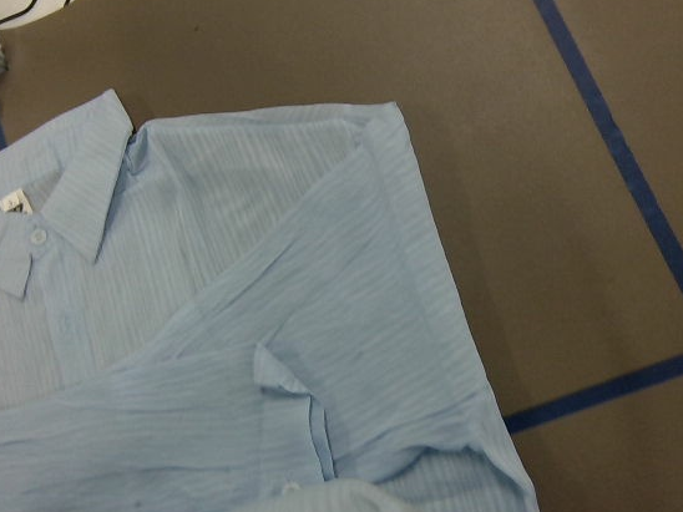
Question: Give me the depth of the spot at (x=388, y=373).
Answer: 33.5 cm

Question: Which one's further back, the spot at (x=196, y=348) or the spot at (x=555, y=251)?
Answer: the spot at (x=196, y=348)

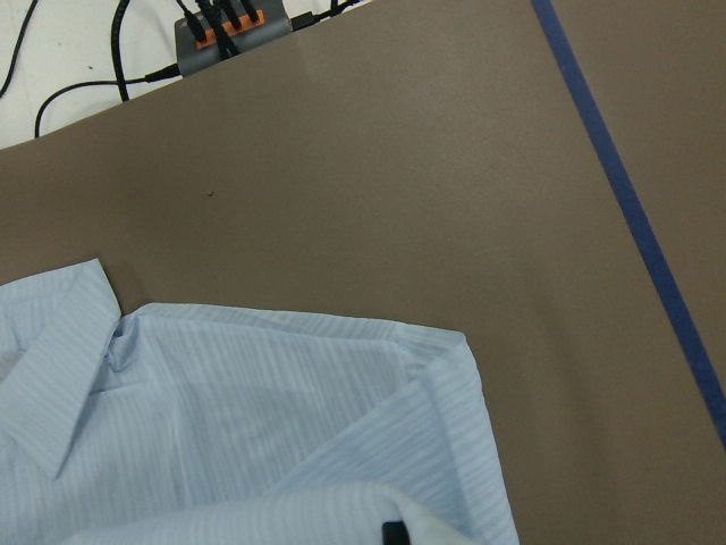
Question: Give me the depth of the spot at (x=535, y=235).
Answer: 27.7 cm

